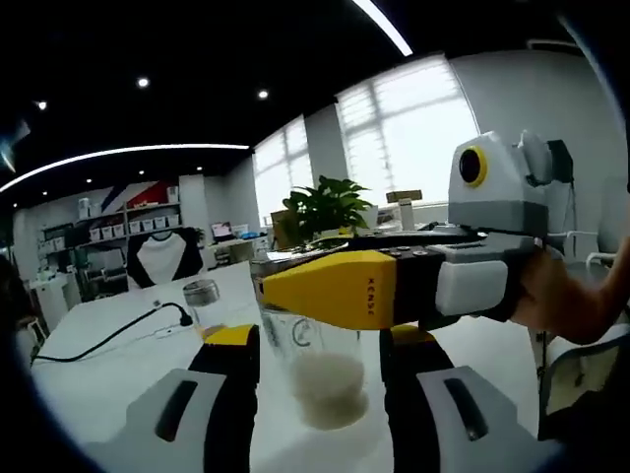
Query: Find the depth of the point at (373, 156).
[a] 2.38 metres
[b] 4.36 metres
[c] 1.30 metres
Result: [a] 2.38 metres
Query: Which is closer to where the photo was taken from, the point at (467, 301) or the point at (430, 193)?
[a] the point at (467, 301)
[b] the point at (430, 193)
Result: [a] the point at (467, 301)
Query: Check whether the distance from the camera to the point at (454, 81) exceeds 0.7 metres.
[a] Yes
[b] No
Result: [a] Yes
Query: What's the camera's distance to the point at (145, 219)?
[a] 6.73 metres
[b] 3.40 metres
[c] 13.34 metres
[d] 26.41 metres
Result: [b] 3.40 metres
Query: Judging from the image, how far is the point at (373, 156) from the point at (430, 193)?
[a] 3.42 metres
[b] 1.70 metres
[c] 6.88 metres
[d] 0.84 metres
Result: [d] 0.84 metres
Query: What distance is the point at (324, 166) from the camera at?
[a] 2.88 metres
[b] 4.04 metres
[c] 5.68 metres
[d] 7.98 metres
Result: [a] 2.88 metres
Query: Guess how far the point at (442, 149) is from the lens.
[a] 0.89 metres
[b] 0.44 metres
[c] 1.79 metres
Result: [c] 1.79 metres
